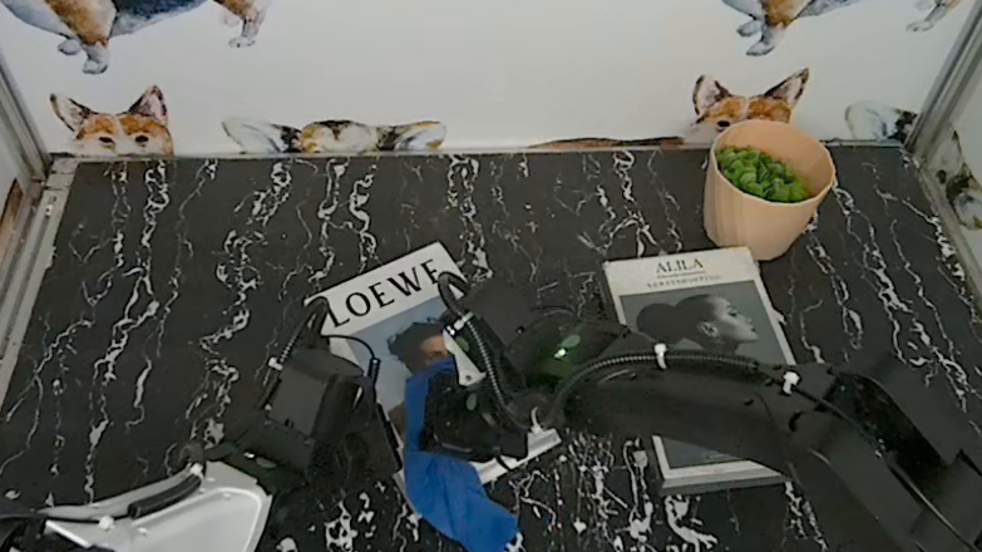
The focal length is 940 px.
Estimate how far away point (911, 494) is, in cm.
53.2
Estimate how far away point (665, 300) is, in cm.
104.5
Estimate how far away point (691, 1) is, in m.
1.122
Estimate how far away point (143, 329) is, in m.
1.079
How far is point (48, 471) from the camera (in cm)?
95.6
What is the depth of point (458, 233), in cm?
116.1
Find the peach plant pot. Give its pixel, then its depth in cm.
(766, 182), 105.7 cm
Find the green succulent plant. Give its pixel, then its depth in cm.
(761, 173), 106.2 cm
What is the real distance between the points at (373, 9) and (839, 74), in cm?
59.7
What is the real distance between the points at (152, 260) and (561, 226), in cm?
50.3
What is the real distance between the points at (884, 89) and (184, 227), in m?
0.918
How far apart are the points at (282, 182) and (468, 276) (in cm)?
28.5
